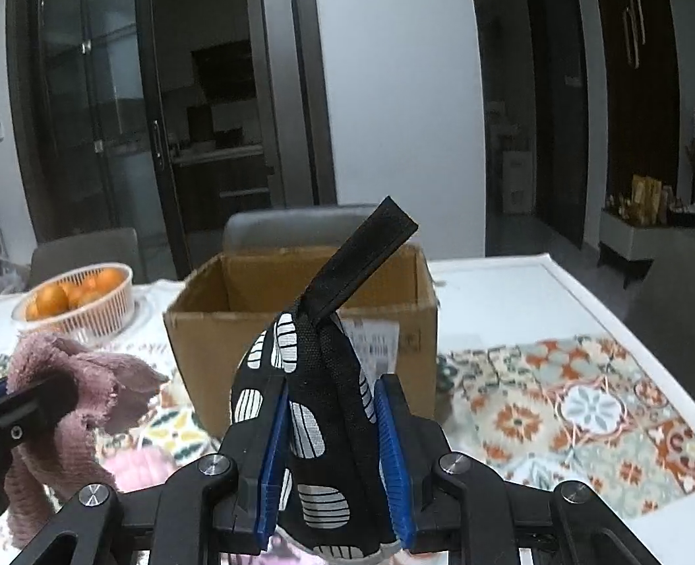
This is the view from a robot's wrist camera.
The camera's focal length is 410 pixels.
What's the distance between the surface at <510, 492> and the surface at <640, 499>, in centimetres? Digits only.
32.4
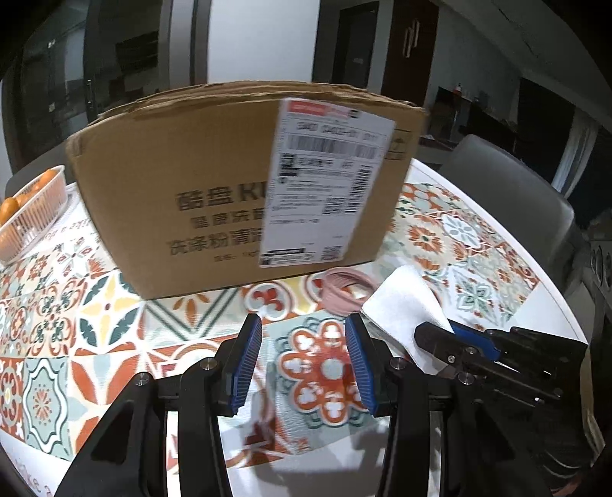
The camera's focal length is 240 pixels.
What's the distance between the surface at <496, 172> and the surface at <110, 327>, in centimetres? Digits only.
68.7
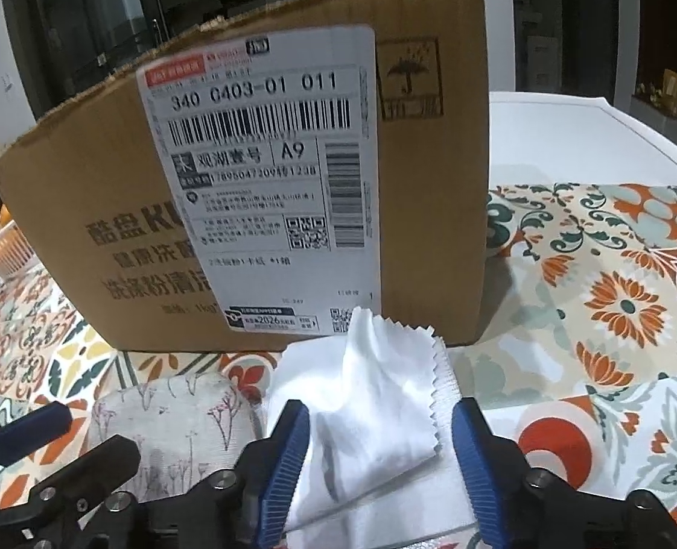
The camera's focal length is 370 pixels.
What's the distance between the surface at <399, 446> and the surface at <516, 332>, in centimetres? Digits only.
8.8
